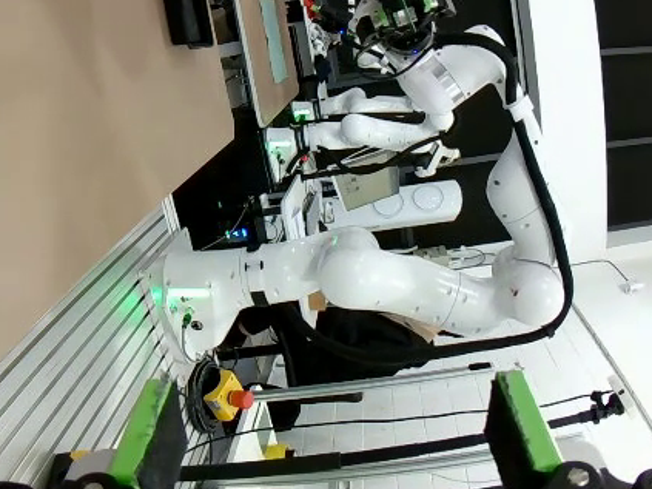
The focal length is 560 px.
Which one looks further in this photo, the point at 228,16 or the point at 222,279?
the point at 228,16

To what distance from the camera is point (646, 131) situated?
4.707 meters

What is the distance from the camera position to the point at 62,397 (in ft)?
2.098

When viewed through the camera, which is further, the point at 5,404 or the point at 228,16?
the point at 228,16

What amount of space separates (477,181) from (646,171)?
176.1cm

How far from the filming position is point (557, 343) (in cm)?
384.0

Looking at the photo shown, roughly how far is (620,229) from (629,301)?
1.214m

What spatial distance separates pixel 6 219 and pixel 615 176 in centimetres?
547.7

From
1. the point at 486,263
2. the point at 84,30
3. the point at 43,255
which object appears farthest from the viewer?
the point at 486,263

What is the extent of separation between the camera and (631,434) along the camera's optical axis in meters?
2.774

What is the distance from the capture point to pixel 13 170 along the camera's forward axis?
15.48 inches

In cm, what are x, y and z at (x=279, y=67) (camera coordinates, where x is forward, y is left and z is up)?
(244.3, 21.2, 80.2)

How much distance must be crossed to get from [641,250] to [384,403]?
313.1cm

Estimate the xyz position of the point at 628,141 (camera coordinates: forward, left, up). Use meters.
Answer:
(4.747, -2.886, 0.977)

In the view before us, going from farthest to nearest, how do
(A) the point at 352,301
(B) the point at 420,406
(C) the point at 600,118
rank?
(C) the point at 600,118 → (B) the point at 420,406 → (A) the point at 352,301

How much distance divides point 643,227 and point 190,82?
17.569 ft

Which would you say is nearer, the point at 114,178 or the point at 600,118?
the point at 114,178

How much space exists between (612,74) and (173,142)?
194.16 inches

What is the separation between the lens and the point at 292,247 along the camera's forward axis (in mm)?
998

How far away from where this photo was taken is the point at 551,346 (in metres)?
3.832

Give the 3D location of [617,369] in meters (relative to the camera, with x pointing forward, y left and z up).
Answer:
(3.288, -1.917, -0.836)

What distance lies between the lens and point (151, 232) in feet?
3.207

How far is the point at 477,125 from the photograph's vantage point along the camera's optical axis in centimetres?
486.8
